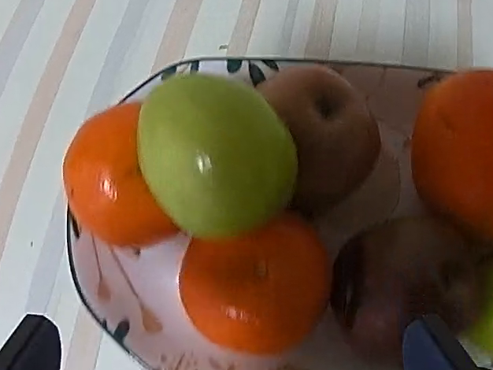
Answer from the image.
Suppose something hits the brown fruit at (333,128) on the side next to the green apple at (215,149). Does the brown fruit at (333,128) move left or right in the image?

right

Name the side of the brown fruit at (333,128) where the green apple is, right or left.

left

